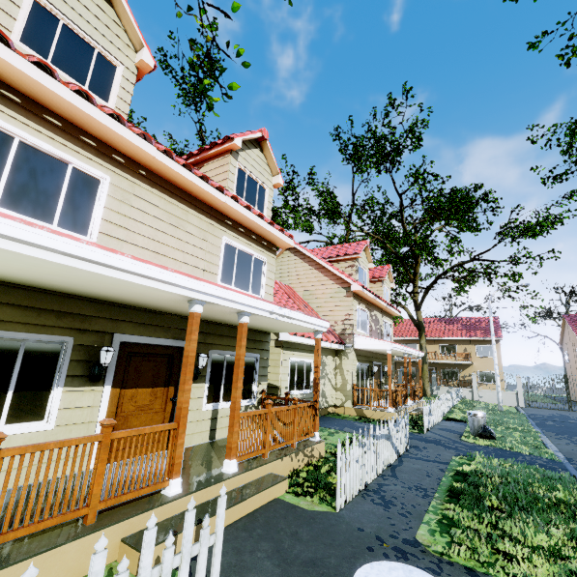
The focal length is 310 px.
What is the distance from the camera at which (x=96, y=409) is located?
5386 millimetres

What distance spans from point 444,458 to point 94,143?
37.1 feet

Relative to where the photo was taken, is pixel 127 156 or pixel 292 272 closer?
pixel 127 156

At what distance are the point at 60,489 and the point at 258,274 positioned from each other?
689 cm

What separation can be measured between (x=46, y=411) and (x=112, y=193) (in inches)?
151

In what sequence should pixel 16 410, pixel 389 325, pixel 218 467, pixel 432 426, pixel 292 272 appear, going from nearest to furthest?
pixel 16 410 → pixel 218 467 → pixel 432 426 → pixel 292 272 → pixel 389 325

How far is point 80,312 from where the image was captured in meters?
5.28

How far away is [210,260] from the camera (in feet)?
25.8

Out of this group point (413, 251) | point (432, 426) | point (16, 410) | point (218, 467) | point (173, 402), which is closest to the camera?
point (16, 410)

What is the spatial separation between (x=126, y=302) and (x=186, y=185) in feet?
10.0

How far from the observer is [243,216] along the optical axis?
27.7ft

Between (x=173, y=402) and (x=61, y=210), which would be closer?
(x=61, y=210)

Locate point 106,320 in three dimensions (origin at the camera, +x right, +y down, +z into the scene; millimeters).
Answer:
(-3275, 570, 5640)

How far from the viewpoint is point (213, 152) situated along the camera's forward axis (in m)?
9.06

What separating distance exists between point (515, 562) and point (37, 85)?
9419 mm

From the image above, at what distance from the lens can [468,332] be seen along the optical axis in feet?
125

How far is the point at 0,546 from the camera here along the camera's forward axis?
10.1 feet

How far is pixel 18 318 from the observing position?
15.1 ft

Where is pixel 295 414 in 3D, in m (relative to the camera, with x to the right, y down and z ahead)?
(0.17, 2.95, 7.33)

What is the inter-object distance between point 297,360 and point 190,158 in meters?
8.35

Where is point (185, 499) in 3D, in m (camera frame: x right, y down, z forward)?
(-1.46, 2.97, 4.43)

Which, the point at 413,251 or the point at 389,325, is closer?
the point at 389,325

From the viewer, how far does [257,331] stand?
30.3ft
